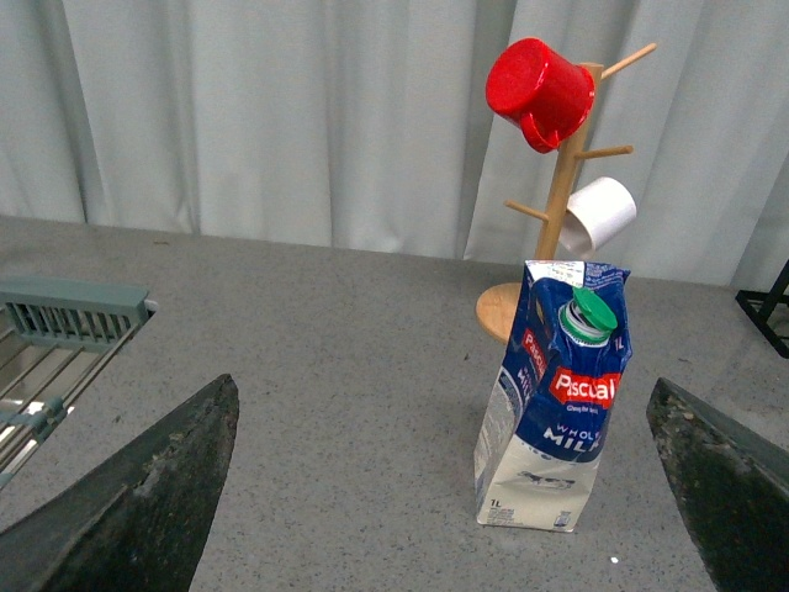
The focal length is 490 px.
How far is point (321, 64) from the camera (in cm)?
59.9
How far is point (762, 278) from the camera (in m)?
0.707
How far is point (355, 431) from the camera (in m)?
0.446
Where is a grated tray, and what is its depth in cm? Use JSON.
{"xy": [62, 334], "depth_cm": 61.2}
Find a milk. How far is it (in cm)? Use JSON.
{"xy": [555, 408], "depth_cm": 28.3}
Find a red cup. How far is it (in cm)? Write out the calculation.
Position in the image: (539, 94)
Edges: (501, 53), (579, 126)
Size in the image = sqrt((579 - 501)^2 + (126 - 53)^2) = 107 px
True size: about 9.2 cm
Distance from the camera = focal length * true size / size in the image = 490 * 9.2 / 107 = 42.1 cm
